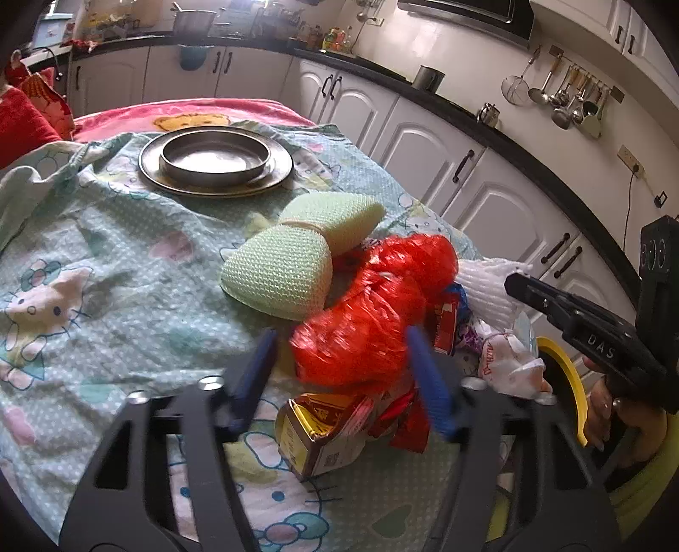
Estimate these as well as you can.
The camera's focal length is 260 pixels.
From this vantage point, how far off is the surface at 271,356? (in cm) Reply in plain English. Measured from the camera, the surface at 271,356 is 10.0 cm away.
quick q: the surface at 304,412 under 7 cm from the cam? Nope
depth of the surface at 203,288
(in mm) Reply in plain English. The camera sees the surface at 203,288 at a depth of 168 mm.
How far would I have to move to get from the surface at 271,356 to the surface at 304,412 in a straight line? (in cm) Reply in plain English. The straight-line distance between the surface at 271,356 and the surface at 304,412 is 2.7 cm.
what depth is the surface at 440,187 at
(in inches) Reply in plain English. The estimated depth of the surface at 440,187 from the camera is 32.5 in.
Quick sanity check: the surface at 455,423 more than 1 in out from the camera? Yep
